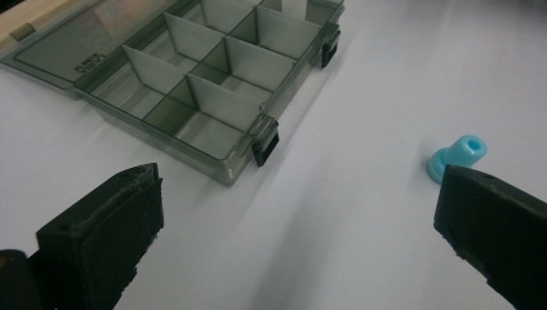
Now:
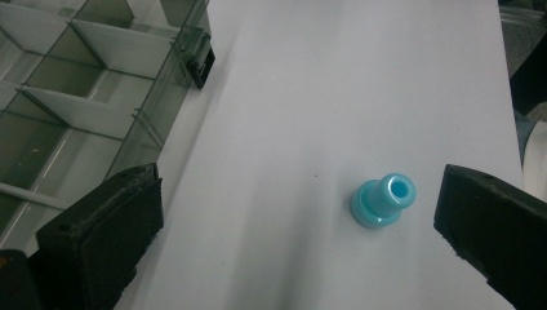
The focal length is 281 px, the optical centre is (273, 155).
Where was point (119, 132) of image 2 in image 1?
[267, 81]
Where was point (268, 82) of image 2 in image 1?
[372, 74]
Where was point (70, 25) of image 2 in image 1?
[254, 9]
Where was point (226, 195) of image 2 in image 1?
[332, 139]
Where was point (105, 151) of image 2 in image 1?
[251, 94]
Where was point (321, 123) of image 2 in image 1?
[410, 109]
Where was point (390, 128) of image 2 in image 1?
[465, 124]
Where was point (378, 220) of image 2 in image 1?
hidden
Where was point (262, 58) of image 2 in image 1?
[369, 59]
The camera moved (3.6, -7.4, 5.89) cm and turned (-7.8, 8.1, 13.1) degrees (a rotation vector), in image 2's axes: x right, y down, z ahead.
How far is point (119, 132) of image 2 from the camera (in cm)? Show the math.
Same point in image 1: (267, 81)
Lens distortion: small
Without the rotation = (267, 81) rotated by (7.8, -8.1, -13.1) degrees = (204, 45)
Parallax in y = 45 - 132 = -87 px
Pixels from centre = 45 - 155 = -110 px
Depth = (focal length * move down - pixels from centre * move ahead) / parallax = (281 * (-7.4) - (-110) * 5.89) / (-87) = (-2079.4 - (-647.9)) / (-87) = -1431.5 / (-87) = 16.5 cm
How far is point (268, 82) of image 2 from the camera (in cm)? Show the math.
Same point in image 1: (372, 74)
Lens distortion: small
Without the rotation = (372, 74) rotated by (7.8, -8.1, -13.1) degrees = (308, 18)
Parallax in y = 18 - 82 = -64 px
Pixels from centre = 18 - 155 = -137 px
Depth = (focal length * move down - pixels from centre * move ahead) / parallax = (281 * (-7.4) - (-137) * 5.89) / (-64) = (-2079.4 - (-806.93)) / (-64) = -1272.47 / (-64) = 19.9 cm
